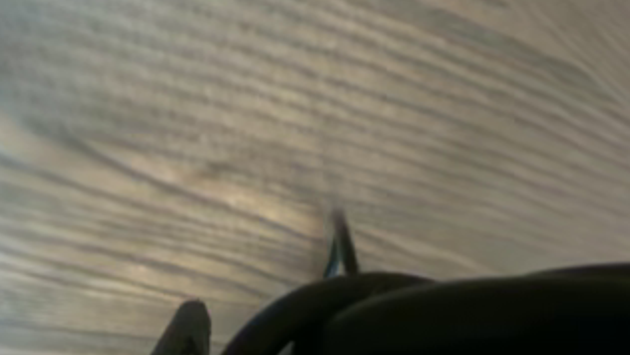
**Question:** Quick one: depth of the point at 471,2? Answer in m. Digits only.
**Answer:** 0.276

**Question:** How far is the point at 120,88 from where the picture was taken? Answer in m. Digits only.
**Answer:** 0.201

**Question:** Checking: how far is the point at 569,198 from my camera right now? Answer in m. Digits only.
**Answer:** 0.415

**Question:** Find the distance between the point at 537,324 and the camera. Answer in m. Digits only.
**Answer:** 0.091

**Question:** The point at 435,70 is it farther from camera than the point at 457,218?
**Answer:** no

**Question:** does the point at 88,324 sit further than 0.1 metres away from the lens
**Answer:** yes

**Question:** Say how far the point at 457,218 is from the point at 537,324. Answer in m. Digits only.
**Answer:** 0.265

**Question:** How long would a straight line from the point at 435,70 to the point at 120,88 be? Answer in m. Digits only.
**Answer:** 0.142

